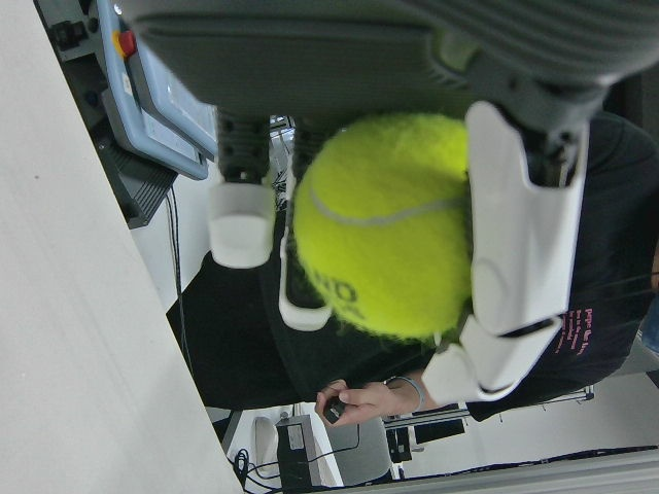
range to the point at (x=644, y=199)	861 mm.
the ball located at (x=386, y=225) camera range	102 mm.
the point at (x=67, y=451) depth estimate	401 mm.
